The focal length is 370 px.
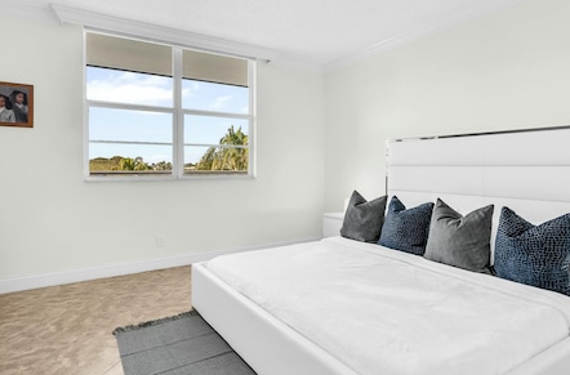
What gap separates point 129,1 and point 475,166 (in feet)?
10.9

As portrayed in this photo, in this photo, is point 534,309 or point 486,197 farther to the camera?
point 486,197

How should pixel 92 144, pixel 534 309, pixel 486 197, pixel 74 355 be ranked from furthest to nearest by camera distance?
pixel 92 144, pixel 486 197, pixel 74 355, pixel 534 309

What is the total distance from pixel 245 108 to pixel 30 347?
3.19 metres

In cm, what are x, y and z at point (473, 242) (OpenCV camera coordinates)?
(126, 36, 244)

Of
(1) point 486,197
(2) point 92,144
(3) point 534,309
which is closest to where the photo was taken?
(3) point 534,309

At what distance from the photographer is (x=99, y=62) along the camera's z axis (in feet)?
12.6

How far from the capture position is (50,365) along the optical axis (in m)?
2.26

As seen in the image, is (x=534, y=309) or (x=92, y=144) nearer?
(x=534, y=309)

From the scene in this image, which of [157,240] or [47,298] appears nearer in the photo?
[47,298]

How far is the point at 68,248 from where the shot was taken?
3726 mm

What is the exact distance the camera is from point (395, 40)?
3.97 meters

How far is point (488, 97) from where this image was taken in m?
3.15

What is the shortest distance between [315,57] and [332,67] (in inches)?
13.2

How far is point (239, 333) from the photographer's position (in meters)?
2.17

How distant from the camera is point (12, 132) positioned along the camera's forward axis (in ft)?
11.4

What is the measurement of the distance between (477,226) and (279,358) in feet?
5.22

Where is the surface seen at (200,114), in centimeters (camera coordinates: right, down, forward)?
(-98, -87, 438)

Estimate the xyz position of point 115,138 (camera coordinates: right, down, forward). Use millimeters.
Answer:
(-1752, -518, 3955)

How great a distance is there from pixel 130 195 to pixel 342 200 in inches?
100

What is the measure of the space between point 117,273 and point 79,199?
846 millimetres

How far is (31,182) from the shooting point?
11.7 ft

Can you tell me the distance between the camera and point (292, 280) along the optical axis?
7.53ft
